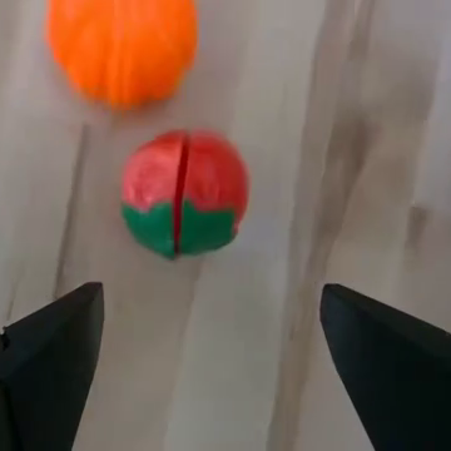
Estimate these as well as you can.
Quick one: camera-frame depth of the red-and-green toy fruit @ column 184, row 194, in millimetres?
123 millimetres.
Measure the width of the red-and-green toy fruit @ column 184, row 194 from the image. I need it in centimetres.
4.1 centimetres.
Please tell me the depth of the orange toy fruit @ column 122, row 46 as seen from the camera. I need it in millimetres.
126 millimetres.
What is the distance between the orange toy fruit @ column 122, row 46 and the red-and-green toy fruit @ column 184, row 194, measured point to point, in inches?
2.0 inches.
